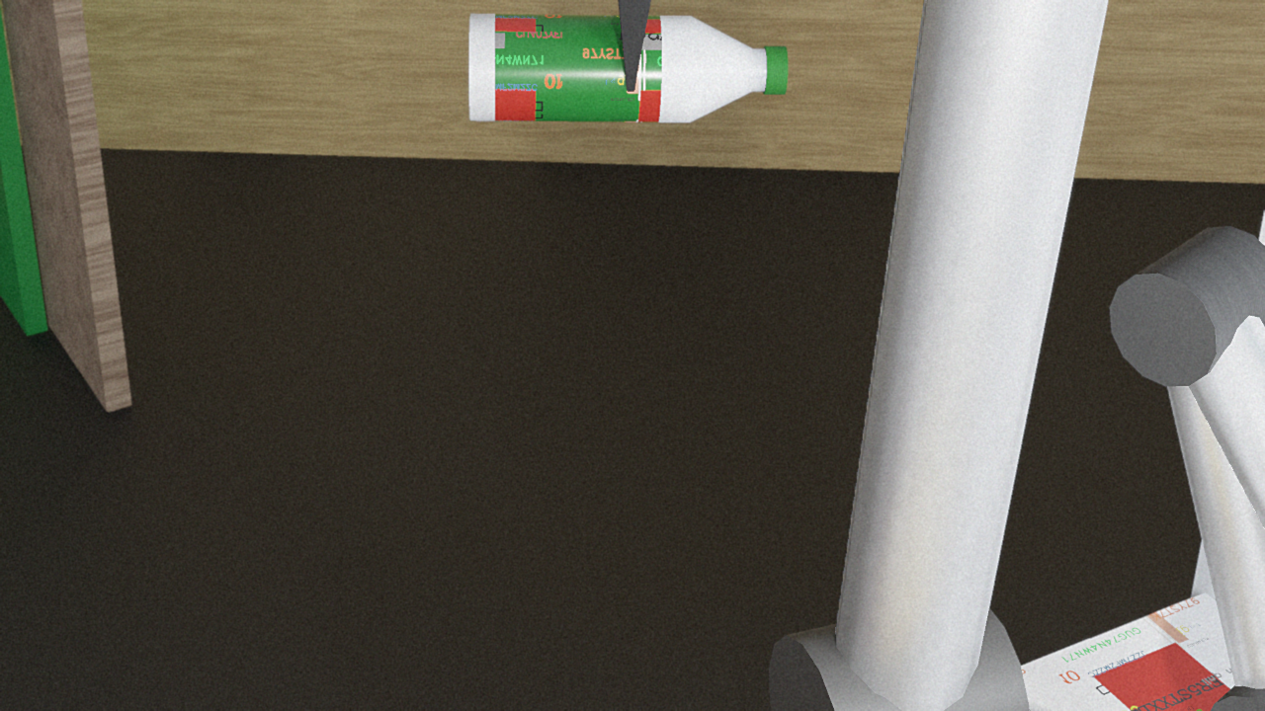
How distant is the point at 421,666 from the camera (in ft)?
9.528

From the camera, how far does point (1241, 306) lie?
3.624 feet

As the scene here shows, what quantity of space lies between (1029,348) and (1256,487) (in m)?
0.170

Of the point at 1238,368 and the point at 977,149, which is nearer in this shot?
the point at 977,149

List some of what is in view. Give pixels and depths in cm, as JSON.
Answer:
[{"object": "bottle", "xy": [593, 71], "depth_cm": 136.9}]

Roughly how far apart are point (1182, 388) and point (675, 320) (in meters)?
2.491

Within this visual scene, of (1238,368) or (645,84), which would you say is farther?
(645,84)

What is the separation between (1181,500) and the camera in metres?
3.230

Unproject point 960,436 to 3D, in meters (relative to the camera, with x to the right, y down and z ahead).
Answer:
(0.146, 0.036, 1.019)

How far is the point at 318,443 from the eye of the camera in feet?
10.865

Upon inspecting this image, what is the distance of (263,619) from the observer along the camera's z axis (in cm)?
297.6

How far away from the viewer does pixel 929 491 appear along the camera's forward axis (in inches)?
40.97

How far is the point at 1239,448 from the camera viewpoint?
1.099 m

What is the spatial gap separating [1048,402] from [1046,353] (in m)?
0.139

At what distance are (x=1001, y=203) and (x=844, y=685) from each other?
293mm

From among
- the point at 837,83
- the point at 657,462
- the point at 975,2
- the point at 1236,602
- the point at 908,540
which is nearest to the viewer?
the point at 975,2

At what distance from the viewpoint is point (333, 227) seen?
12.605 feet

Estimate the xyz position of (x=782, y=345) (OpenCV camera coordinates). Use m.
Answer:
(0.233, -0.016, 3.556)
